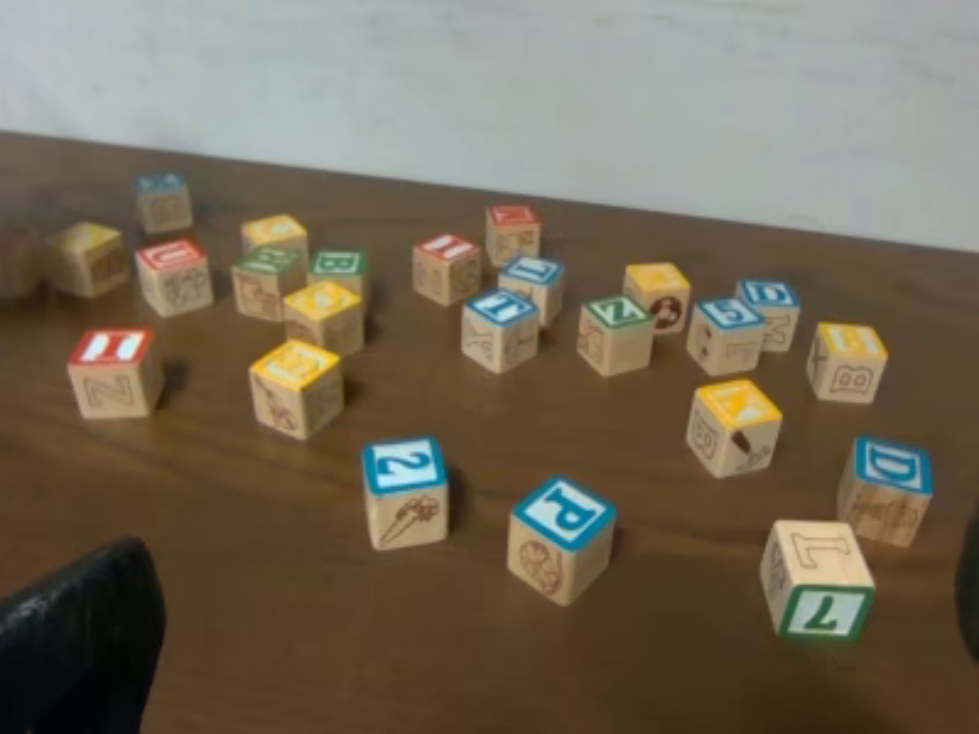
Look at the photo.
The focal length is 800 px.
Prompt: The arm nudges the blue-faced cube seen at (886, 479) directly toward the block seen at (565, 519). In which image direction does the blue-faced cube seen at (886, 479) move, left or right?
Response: Left.

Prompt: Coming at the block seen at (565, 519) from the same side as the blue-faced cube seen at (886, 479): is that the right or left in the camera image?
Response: Right.

